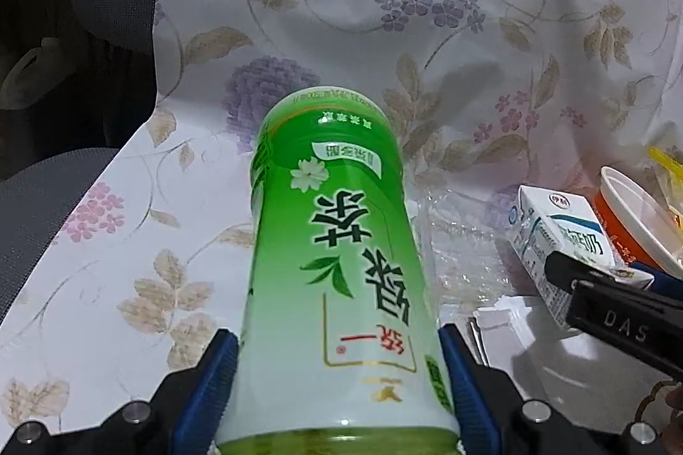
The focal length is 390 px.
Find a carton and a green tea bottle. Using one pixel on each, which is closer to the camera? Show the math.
Carton: pixel (558, 233), depth ≈ 21.3 cm
Green tea bottle: pixel (337, 308), depth ≈ 9.0 cm
Comparison: 9.0 < 21.3
Closer to the camera: green tea bottle
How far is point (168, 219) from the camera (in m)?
0.243
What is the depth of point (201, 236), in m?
0.241
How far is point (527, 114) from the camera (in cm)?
28.1
